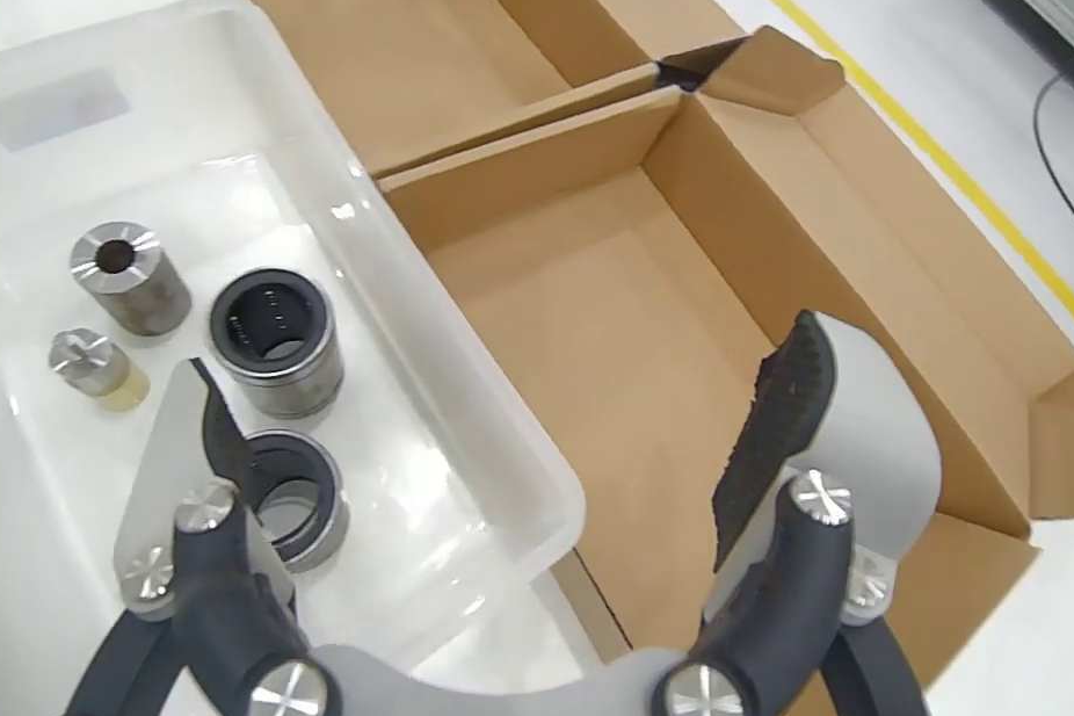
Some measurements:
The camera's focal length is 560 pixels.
(1) With the camera turning rightward, would whatever is at the centre of the current view leave the shot earlier or later than the stud?
Solution: later
(2) Sharing only one half of the picture, left or right, which half would mostly leave out the cylinder at 127,276?
Solution: right
(3) If the camera had to dodge the stud, which way should it dodge, right or left?
Solution: right
